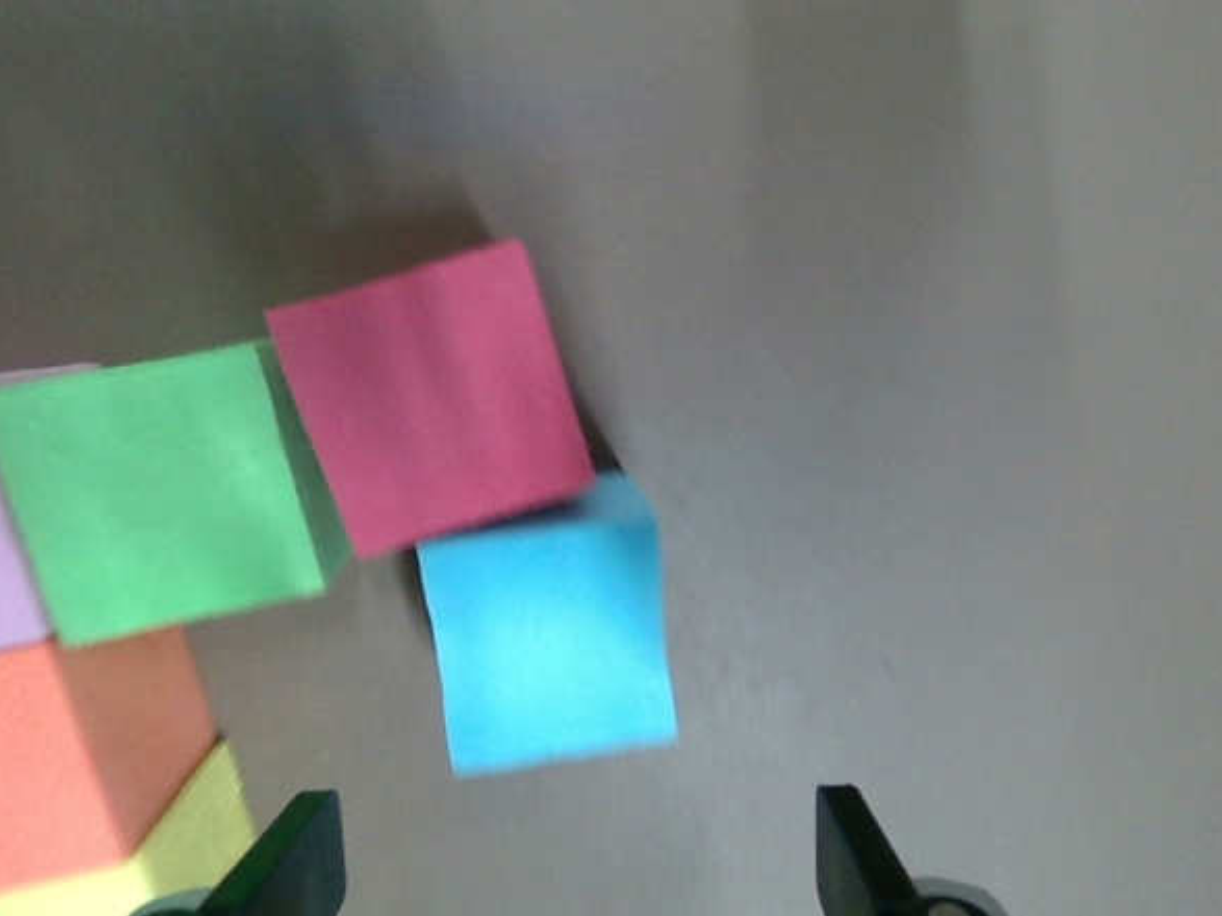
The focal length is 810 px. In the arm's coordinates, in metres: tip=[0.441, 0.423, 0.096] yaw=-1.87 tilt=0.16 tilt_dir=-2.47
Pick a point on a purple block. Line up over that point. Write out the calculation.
Purple block: at (1, 604)
Spot straight below the gripper: (568, 714)
Gap right in the picture: about -0.120 m
Gap up in the picture: about 0.037 m
Picture right, in the arm's axes = (cos(yaw), sin(yaw)) = (cos(-1.87), sin(-1.87)) = (-0.295, -0.956)
Picture up, in the arm's axes = (-sin(yaw), cos(yaw)) = (0.956, -0.295)
Move = gap right * picture right + gap up * picture up = -0.120 * (-0.295, -0.956) + 0.037 * (0.956, -0.295) = (0.071, 0.104) m
New position = tip + move = (0.441, 0.423) + (0.071, 0.104) = (0.512, 0.527) m
Distance to move = sqrt(0.071^2 + 0.104^2) = 0.126 m
Lined up before moving (within 0.02 m)? 0.126 >= 0.02, so no
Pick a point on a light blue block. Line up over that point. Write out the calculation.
Light blue block: at (548, 619)
Spot straight below the gripper: (568, 714)
Gap right in the picture: about -0.004 m
Gap up in the picture: about 0.026 m
Picture right, in the arm's axes = (cos(yaw), sin(yaw)) = (cos(-1.87), sin(-1.87)) = (-0.295, -0.956)
Picture up, in the arm's axes = (-sin(yaw), cos(yaw)) = (0.956, -0.295)
Move = gap right * picture right + gap up * picture up = -0.004 * (-0.295, -0.956) + 0.026 * (0.956, -0.295) = (0.026, -0.004) m
New position = tip + move = (0.441, 0.423) + (0.026, -0.004) = (0.467, 0.419) m
Distance to move = sqrt(0.026^2 + (-0.004)^2) = 0.026 m
Lined up before moving (within 0.02 m)? 0.026 >= 0.02, so no
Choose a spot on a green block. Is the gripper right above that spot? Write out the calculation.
Green block: at (163, 484)
Spot straight below the gripper: (568, 714)
Gap right in the picture: about -0.084 m
Gap up in the picture: about 0.063 m
Picture right, in the arm's axes = (cos(yaw), sin(yaw)) = (cos(-1.87), sin(-1.87)) = (-0.295, -0.956)
Picture up, in the arm's axes = (-sin(yaw), cos(yaw)) = (0.956, -0.295)
Move = gap right * picture right + gap up * picture up = -0.084 * (-0.295, -0.956) + 0.063 * (0.956, -0.295) = (0.085, 0.062) m
New position = tip + move = (0.441, 0.423) + (0.085, 0.062) = (0.526, 0.485) m
Distance to move = sqrt(0.085^2 + 0.062^2) = 0.105 m
Lined up (within 0.02 m)? 0.105 >= 0.02, so no
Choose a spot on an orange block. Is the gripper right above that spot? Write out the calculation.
Orange block: at (84, 738)
Spot straight below the gripper: (568, 714)
Gap right in the picture: about -0.110 m
Gap up in the picture: about 0.004 m
Picture right, in the arm's axes = (cos(yaw), sin(yaw)) = (cos(-1.87), sin(-1.87)) = (-0.295, -0.956)
Picture up, in the arm's axes = (-sin(yaw), cos(yaw)) = (0.956, -0.295)
Move = gap right * picture right + gap up * picture up = -0.110 * (-0.295, -0.956) + 0.004 * (0.956, -0.295) = (0.036, 0.104) m
New position = tip + move = (0.441, 0.423) + (0.036, 0.104) = (0.477, 0.527) m
Distance to move = sqrt(0.036^2 + 0.104^2) = 0.110 m
Lined up (within 0.02 m)? 0.110 >= 0.02, so no
